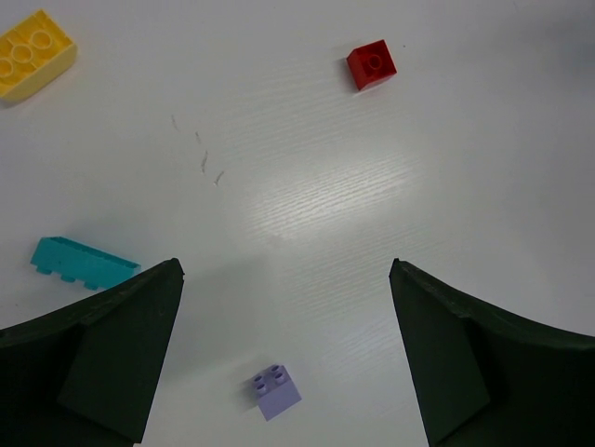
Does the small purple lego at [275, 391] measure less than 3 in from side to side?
Yep

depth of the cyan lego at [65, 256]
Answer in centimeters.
Depth: 24.8 cm.

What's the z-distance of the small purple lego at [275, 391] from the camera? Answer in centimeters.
Approximately 28.2 cm.

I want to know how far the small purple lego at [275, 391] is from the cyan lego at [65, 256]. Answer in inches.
They're about 7.1 in apart.

